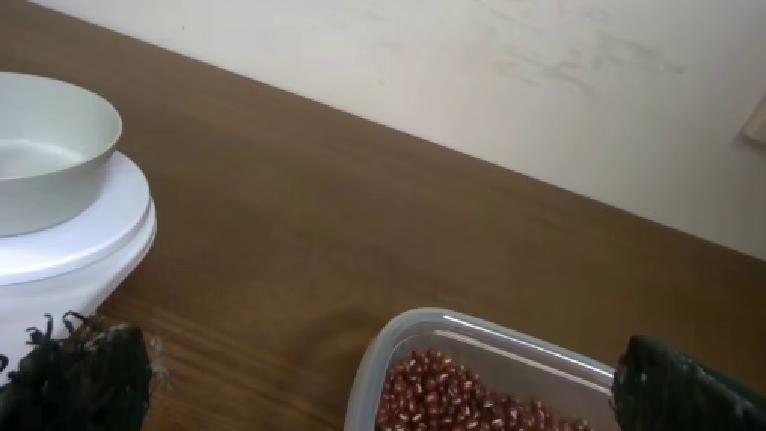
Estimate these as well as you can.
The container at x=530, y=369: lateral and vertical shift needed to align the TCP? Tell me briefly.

The offset is 7.3 centimetres right and 12.9 centimetres down.

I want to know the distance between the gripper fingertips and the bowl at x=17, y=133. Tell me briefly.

Distance is 33.2 centimetres.

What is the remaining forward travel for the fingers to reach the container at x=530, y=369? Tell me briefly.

About 12.0 centimetres.

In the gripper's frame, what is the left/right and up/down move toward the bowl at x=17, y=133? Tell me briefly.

The gripper should go 24.3 centimetres left and 3.5 centimetres down.

